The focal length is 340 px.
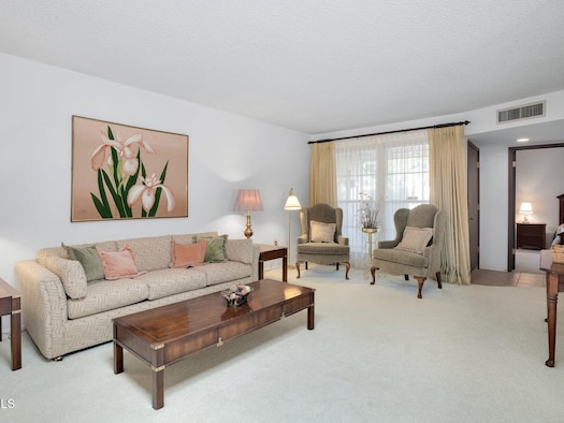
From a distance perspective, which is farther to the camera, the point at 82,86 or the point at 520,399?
the point at 82,86

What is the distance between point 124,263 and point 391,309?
2835mm

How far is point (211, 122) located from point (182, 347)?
11.0 ft

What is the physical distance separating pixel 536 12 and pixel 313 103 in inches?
100

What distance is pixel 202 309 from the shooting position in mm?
2578

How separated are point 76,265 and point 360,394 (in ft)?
7.53

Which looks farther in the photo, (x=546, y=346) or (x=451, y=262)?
(x=451, y=262)

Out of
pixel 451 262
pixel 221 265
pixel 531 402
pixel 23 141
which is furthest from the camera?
pixel 451 262

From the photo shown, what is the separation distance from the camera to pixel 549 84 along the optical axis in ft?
12.1

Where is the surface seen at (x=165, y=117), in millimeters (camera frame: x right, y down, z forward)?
(-1430, -1162, 4177)

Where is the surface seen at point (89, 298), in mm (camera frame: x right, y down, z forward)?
(-1531, 697, 2707)

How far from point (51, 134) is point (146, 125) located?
0.99 meters

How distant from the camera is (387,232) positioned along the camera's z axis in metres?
5.63

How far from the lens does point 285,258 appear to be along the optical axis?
475cm

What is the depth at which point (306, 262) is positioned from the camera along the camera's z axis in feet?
18.1

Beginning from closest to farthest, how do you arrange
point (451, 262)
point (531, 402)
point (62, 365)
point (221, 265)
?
point (531, 402)
point (62, 365)
point (221, 265)
point (451, 262)

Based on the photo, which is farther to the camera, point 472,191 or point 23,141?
point 472,191

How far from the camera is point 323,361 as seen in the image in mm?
2500

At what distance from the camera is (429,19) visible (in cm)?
237

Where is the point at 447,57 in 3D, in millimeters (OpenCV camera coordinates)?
(1475, -1374, 2978)

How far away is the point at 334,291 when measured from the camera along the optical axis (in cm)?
441

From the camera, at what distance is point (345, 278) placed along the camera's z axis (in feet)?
16.8

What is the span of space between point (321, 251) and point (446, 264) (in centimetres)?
186
